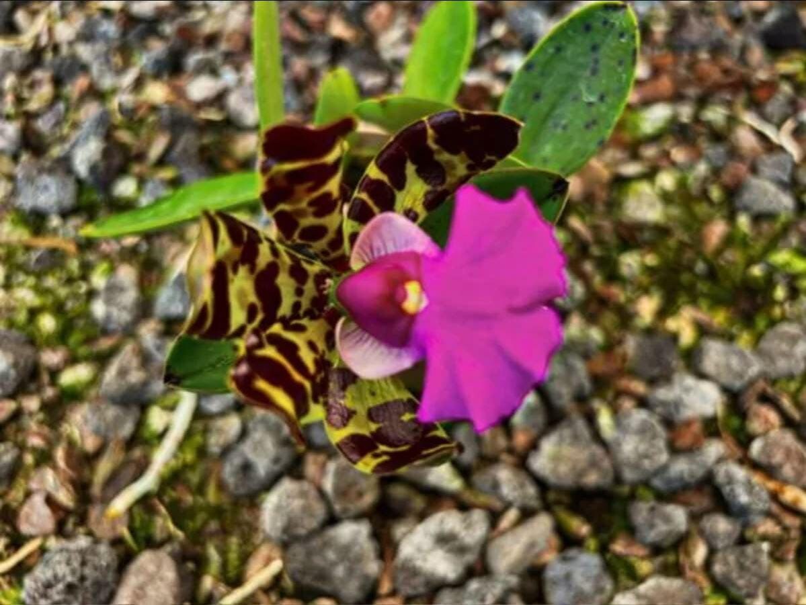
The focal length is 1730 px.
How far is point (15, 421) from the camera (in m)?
0.424
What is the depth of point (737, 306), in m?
0.435
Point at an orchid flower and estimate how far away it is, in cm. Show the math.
Location: (381, 288)
Edges: (194, 307), (562, 271)
Apparent size = √((562 − 194)² + (307 − 271)²) = 370 px
Physical size ≈ 7.1 cm
Distance = focal length × physical size ÷ apparent size = 1730 × 7.1 ÷ 370 = 33.2 cm
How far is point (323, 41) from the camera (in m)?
0.475
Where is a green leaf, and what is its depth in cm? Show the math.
Location: (181, 206)
Edges: (82, 234), (258, 181)
Apparent size = √((258 − 82)² + (234 − 181)²) = 184 px
Physical size ≈ 4.2 cm
Distance = focal length × physical size ÷ apparent size = 1730 × 4.2 ÷ 184 = 39.5 cm
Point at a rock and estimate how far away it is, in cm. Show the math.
Location: (439, 551)
Edges: (395, 587), (486, 514)
Apparent size = √((486 − 395)² + (587 − 514)²) = 117 px
Physical size ≈ 2.7 cm
Distance = focal length × physical size ÷ apparent size = 1730 × 2.7 ÷ 117 = 39.9 cm
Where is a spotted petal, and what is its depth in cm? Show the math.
Location: (429, 165)
Edges: (344, 222), (510, 117)
Apparent size = √((510 − 344)² + (222 − 117)²) = 196 px
Physical size ≈ 3.9 cm
Distance = focal length × physical size ÷ apparent size = 1730 × 3.9 ÷ 196 = 34.4 cm
